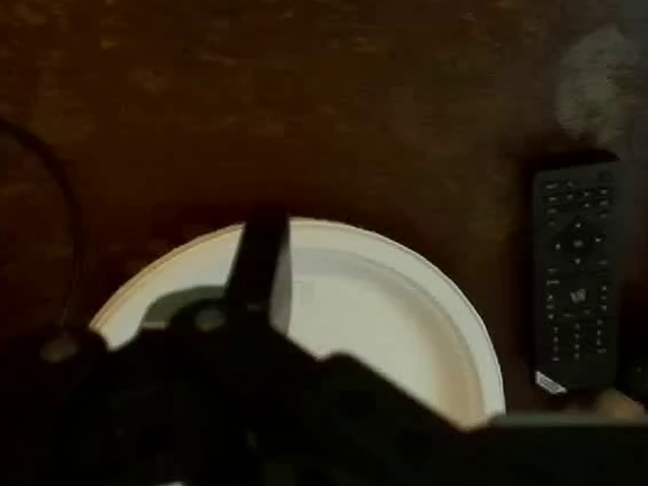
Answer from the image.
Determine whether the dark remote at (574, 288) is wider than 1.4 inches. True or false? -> True
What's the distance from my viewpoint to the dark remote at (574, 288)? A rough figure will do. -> 20 inches
